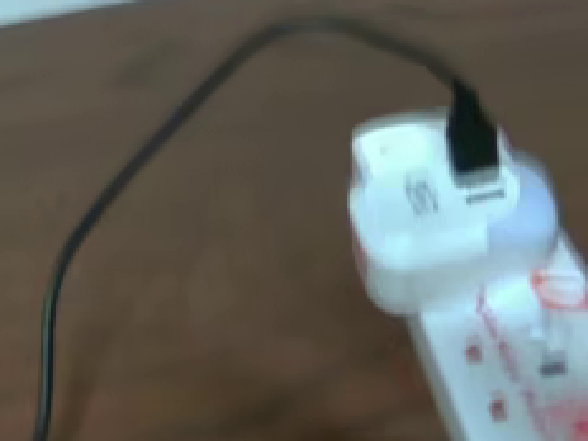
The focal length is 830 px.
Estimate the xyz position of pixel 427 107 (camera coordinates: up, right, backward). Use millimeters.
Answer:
(58, 65, -426)

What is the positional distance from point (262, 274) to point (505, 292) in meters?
0.102

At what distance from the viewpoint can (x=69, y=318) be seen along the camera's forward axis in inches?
13.70

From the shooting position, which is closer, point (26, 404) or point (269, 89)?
point (26, 404)

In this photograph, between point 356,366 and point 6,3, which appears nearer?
point 356,366

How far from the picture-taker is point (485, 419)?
0.895 ft

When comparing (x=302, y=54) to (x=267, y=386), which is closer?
(x=267, y=386)

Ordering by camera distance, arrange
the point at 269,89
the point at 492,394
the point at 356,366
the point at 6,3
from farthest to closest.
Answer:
the point at 6,3 > the point at 269,89 > the point at 356,366 > the point at 492,394

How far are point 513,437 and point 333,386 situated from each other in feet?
0.233

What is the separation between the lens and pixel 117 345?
1.100ft

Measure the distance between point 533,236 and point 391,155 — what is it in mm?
80

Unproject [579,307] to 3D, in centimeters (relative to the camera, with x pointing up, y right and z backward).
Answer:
(-2.9, 9.6, -30.3)

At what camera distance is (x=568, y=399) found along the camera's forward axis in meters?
0.274

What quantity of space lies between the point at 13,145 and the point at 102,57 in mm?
89

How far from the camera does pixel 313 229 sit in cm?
37.4

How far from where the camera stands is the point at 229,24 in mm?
503

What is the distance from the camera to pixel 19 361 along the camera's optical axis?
33.3cm

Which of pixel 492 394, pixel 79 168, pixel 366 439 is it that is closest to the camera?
pixel 492 394

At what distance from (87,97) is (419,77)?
0.185 metres

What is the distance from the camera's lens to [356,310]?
0.339 m

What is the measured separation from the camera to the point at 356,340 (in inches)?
12.97

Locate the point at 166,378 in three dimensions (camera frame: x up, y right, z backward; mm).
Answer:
(-61, -51, -323)

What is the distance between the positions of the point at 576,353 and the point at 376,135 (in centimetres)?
12.8
